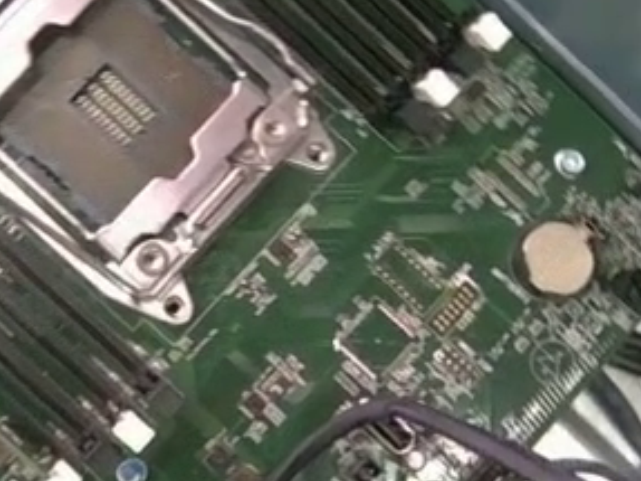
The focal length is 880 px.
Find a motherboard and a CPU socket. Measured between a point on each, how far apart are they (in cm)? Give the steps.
Motherboard: at (30, 146), depth: about 22.8 cm
CPU socket: at (115, 106), depth: about 23.1 cm
Difference across the image: about 2.4 cm
Depth difference = 23.1 - 22.8 = 0.3 cm
Straight-line distance = sqrt(difference across the image^2 + depth difference^2) = sqrt(2.4^2 + 0.3^2) = 2.4 cm
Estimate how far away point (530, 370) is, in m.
0.238
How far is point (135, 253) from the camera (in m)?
0.225
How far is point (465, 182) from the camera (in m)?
0.239
